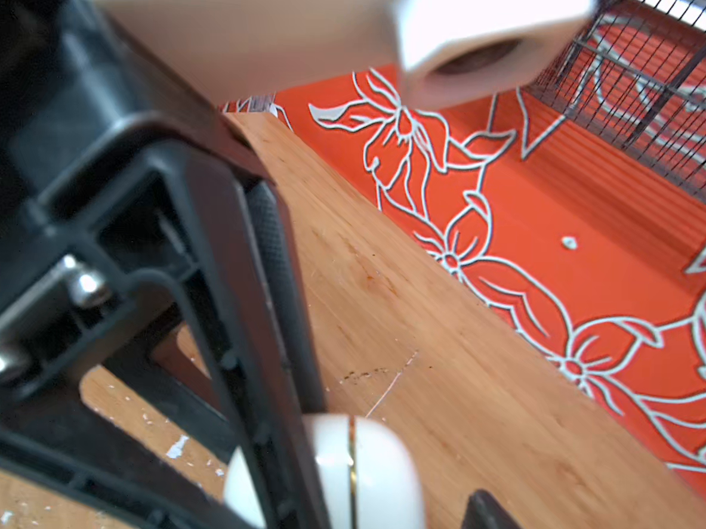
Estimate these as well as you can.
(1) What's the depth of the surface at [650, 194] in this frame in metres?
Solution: 0.515
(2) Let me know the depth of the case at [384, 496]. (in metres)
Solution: 0.083
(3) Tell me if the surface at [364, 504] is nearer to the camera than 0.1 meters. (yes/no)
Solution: yes
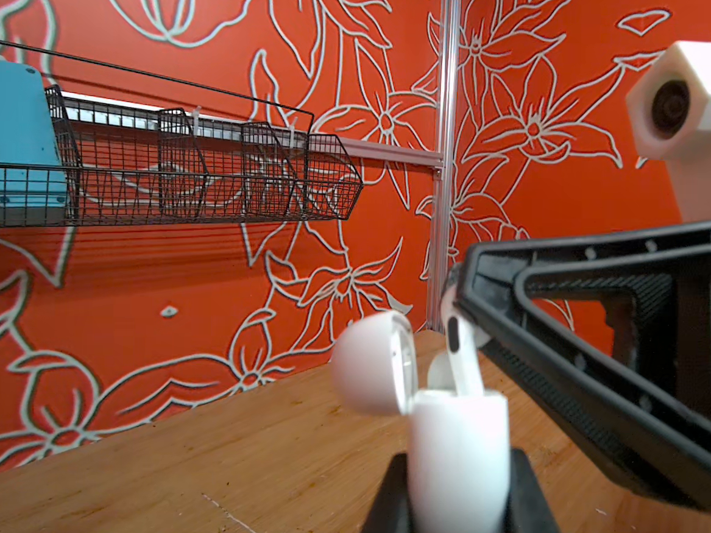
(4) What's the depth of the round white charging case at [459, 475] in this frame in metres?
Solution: 0.073
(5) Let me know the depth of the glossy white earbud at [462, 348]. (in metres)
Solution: 0.092
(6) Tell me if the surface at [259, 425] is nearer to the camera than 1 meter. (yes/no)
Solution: yes
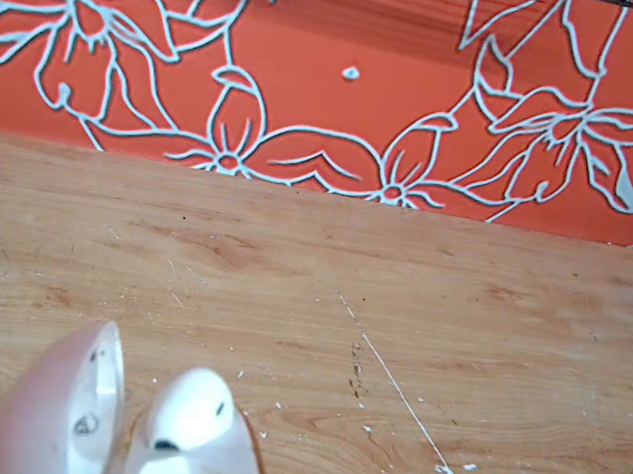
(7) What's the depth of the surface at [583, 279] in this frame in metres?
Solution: 0.712
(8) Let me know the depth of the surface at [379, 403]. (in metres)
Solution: 0.403
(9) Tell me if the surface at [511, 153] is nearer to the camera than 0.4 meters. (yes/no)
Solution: no
